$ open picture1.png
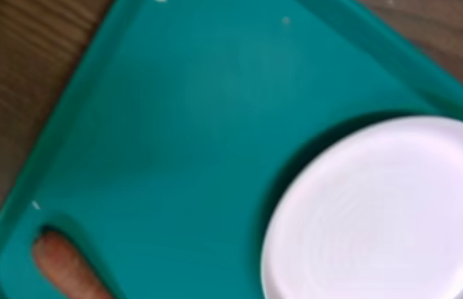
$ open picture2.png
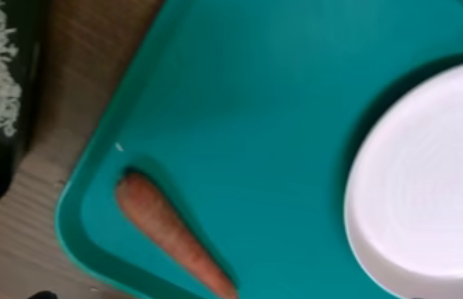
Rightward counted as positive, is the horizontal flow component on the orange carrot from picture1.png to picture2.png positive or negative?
positive
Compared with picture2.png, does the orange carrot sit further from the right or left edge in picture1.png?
right
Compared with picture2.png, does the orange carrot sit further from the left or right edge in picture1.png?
right
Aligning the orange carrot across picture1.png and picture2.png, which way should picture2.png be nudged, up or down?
down
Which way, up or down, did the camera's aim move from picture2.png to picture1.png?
up
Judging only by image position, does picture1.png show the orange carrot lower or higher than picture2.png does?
lower
